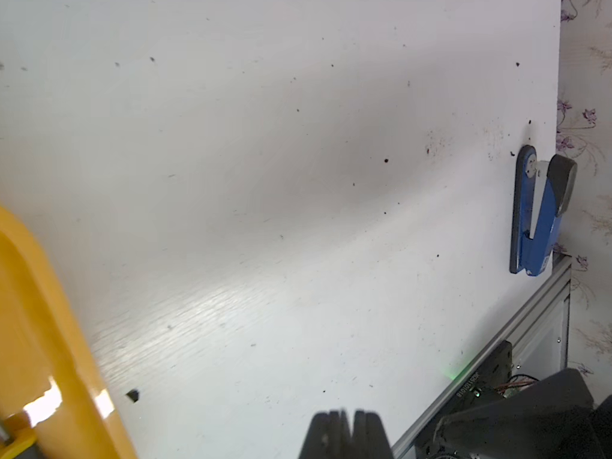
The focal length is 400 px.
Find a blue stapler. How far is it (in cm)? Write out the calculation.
Position in the image: (545, 179)
Edge pixels: (535, 275), (546, 161)
Size in the image = sqrt((546 - 535)^2 + (275 - 161)^2) = 115 px
Real size: about 13.9 cm
Distance = focal length * real size / size in the image = 400 * 13.9 / 115 = 48.3 cm
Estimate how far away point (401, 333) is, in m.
0.401
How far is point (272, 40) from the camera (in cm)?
25.4
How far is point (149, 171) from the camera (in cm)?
21.9
